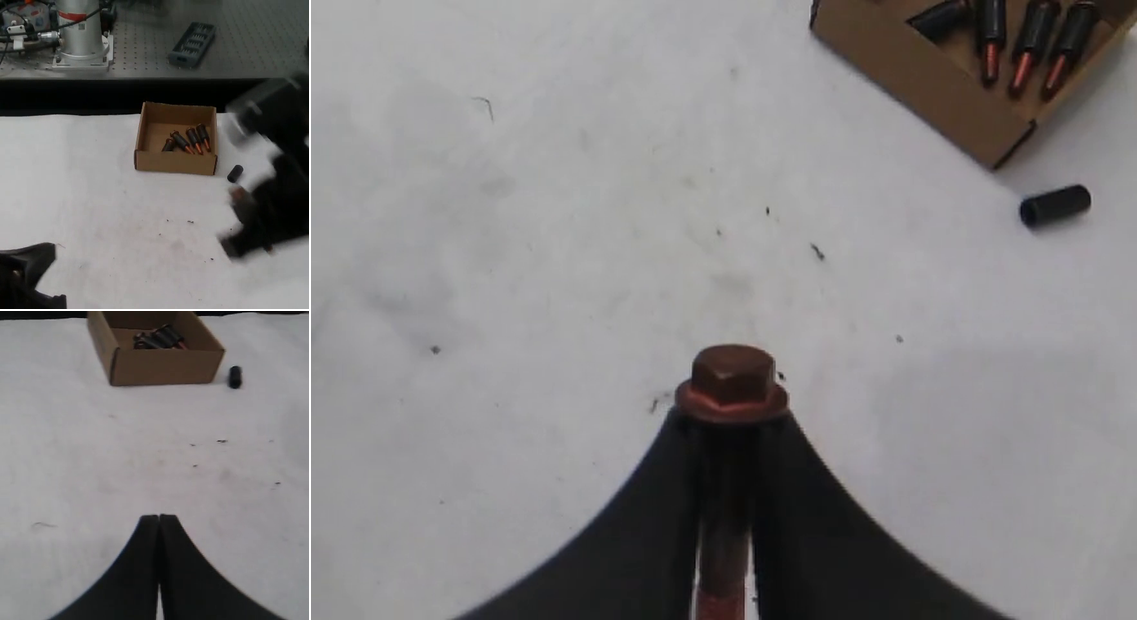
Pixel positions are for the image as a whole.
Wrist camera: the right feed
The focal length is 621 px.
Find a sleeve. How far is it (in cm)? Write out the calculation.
Position in the image: (1057, 204)
Endpoints: (1019, 216), (1091, 197)
Size in the image = sqrt((1091 - 1019)^2 + (216 - 197)^2) = 74 px
True size ≈ 4.2 cm
Distance from the camera = focal length * true size / size in the image = 621 * 4.2 / 74 = 35.2 cm
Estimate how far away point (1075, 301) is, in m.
0.349
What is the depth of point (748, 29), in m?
0.394
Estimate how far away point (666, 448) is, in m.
0.095
